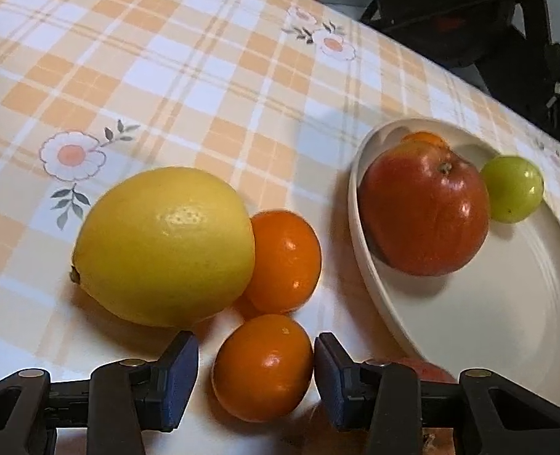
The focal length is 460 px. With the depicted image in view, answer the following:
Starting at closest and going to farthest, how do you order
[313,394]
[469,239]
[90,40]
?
[313,394], [469,239], [90,40]

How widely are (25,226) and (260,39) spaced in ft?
0.702

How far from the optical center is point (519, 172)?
268 millimetres

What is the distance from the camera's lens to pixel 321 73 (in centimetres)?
31.3

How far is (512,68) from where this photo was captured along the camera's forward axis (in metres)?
1.108

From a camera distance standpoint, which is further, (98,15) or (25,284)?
(98,15)

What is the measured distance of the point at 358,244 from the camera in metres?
0.207

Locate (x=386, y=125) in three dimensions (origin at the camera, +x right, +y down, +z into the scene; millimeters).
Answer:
(63, -60, 260)

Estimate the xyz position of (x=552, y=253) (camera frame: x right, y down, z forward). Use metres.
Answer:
(0.199, 0.018, 0.294)

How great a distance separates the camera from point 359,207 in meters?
0.228

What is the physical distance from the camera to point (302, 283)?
0.588 feet

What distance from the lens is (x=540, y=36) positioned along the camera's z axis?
39.39 inches

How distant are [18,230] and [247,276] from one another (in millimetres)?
98

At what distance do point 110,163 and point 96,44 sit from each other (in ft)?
0.306

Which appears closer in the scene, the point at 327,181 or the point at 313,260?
the point at 313,260

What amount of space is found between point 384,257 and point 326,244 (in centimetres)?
3.0

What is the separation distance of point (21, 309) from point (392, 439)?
14.2cm

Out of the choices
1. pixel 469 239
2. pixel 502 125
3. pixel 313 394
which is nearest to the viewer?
pixel 313 394

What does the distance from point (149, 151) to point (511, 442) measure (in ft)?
0.651

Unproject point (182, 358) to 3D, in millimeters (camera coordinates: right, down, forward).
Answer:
(-27, 37, 123)

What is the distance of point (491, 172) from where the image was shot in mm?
278

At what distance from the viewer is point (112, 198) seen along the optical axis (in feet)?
0.469
